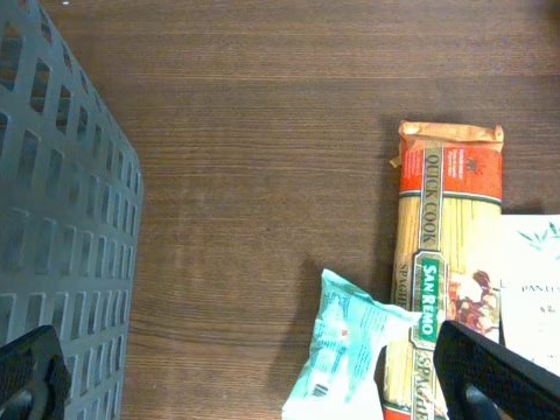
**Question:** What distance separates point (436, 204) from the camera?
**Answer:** I'd estimate 33.7 centimeters.

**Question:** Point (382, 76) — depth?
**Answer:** I'd say 40.1 centimeters.

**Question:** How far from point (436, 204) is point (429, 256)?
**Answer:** That's roughly 4.5 centimeters.

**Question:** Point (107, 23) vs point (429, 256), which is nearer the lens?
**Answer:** Point (429, 256).

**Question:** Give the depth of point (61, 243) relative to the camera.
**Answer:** Its depth is about 19.4 centimeters.

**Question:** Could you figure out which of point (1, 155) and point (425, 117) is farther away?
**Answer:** Point (425, 117) is the more distant one.

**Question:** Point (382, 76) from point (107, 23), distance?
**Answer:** Roughly 31.2 centimeters in a straight line.

